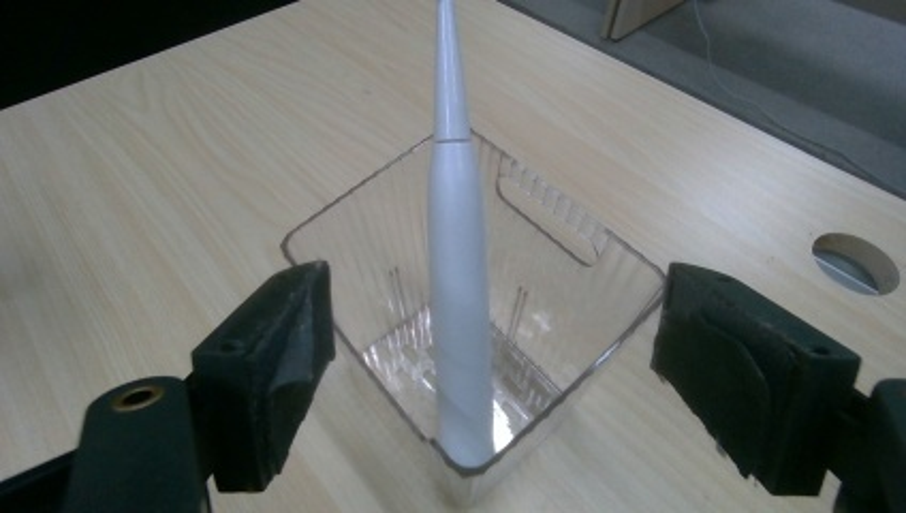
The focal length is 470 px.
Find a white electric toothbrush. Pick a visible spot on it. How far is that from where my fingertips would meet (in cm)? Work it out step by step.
Where the fingertips would meet: at (488, 283), depth ≈ 11.2 cm
White electric toothbrush: at (458, 311), depth ≈ 18.4 cm
Forward = object depth - fingertip depth = 18.4 - 11.2 = 7.2 cm
Right of the fingertips ≈ -0.6 cm
Down from the fingertips ≈ 1.5 cm
Straight-line distance = √(forward² + right² + down²) = √(7.2² + (-0.6)² + 1.5²) = 7.4 cm
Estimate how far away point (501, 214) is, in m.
0.203
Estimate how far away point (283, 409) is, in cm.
7.4
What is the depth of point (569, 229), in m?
0.174
